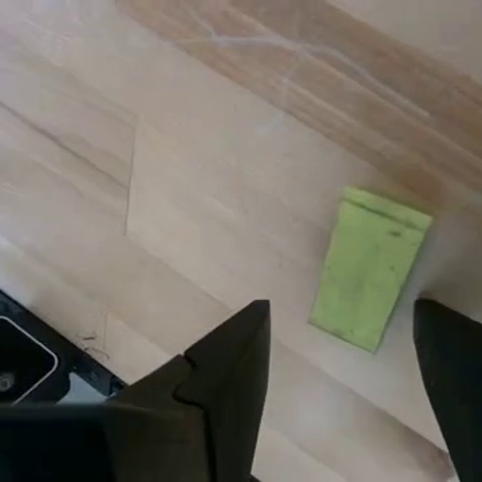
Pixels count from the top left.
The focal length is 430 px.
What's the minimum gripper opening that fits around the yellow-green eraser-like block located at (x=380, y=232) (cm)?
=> The breadth of the yellow-green eraser-like block located at (x=380, y=232) is about 2.0 cm.
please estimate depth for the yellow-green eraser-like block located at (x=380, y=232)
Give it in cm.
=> The z-distance from the camera to the yellow-green eraser-like block located at (x=380, y=232) is 10.2 cm.
